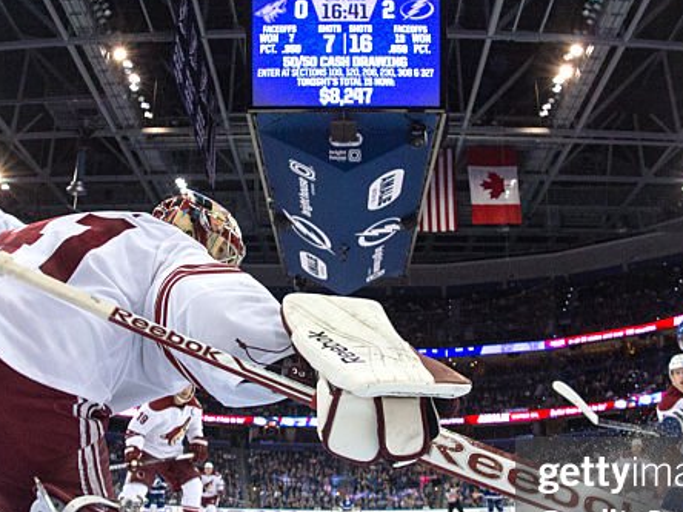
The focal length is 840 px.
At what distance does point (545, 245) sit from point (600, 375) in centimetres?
452

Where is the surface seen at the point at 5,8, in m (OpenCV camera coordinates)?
(-4.99, -3.66, 12.96)

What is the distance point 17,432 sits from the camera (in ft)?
5.65

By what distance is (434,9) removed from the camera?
677 cm

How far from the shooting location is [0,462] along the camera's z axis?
5.67 ft

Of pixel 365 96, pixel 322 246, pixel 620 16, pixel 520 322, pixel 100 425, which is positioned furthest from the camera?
pixel 520 322

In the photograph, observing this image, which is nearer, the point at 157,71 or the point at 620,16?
the point at 620,16

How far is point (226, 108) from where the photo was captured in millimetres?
15422

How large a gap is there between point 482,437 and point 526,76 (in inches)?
586

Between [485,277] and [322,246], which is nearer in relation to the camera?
[322,246]

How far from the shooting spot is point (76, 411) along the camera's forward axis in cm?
178

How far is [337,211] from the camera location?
7884 mm

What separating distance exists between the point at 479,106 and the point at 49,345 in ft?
47.4

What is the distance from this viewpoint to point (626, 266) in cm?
2552

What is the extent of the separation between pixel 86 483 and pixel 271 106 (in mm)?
5158

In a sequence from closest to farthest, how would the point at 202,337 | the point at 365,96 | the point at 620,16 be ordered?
the point at 202,337
the point at 365,96
the point at 620,16

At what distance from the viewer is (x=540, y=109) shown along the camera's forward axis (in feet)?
50.5

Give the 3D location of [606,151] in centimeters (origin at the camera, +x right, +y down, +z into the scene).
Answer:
(594, -231, 1889)

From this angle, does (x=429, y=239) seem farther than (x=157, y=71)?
Yes

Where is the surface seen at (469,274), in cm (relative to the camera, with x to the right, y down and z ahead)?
(412, 63, 2685)

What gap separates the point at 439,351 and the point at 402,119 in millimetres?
19014

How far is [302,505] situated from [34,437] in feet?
71.0

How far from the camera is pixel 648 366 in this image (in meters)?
24.9
